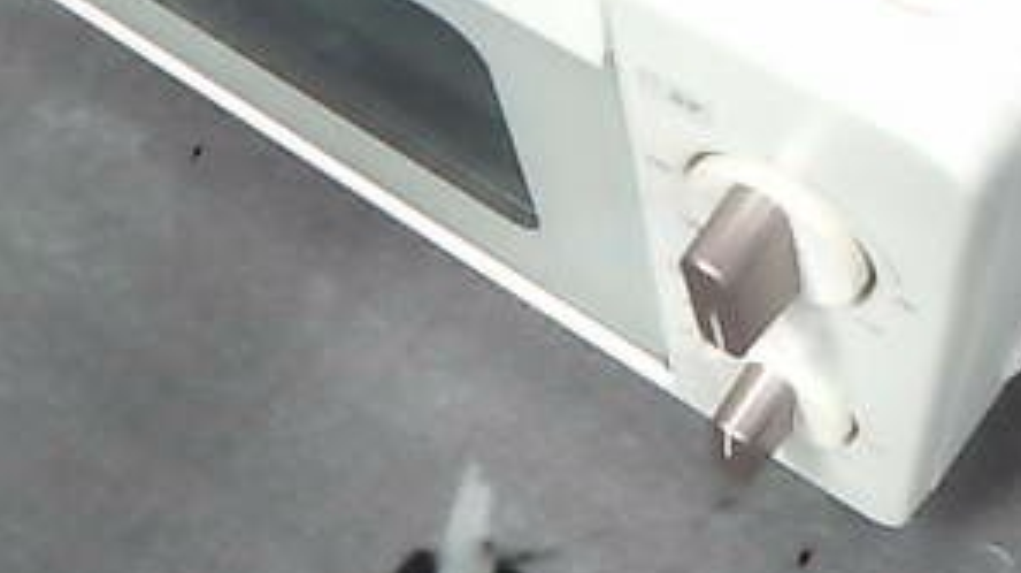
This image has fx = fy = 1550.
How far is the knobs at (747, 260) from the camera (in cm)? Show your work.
Real size ≈ 2.3 cm
Edge pixels: (694, 314), (789, 219)
Apparent size = √((789 - 694)² + (314 - 219)²) = 134 px
Depth = focal length × real size / apparent size = 1550 × 2.3 / 134 = 26.6 cm
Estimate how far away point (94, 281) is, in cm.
46.1
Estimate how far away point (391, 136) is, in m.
0.372
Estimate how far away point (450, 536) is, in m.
0.409
